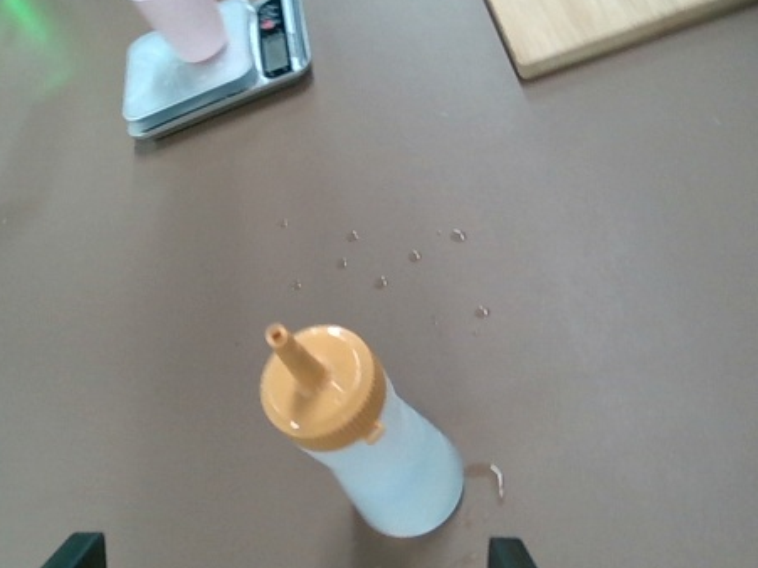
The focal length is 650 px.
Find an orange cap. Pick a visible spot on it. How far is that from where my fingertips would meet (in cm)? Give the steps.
Where the fingertips would meet: at (302, 550), depth: about 16.4 cm
Orange cap: at (325, 378), depth: about 27.6 cm
Ahead = object depth - fingertip depth = 27.6 - 16.4 = 11.2 cm
Right of the fingertips: about 0.2 cm
Down from the fingertips: about -3.2 cm
Distance = sqrt(ahead^2 + right^2 + down^2) = sqrt(11.2^2 + 0.2^2 + (-3.2)^2) = 11.6 cm
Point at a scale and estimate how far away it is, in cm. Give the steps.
Position in the image: (170, 93)
Edge pixels: (125, 96), (305, 23)
Apparent size = sqrt((305 - 125)^2 + (96 - 23)^2) = 194 px
True size: about 20.2 cm
Depth = focal length * true size / apparent size = 650 * 20.2 / 194 = 67.7 cm
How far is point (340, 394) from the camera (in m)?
0.271
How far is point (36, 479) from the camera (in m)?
0.511
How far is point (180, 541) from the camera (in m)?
0.442
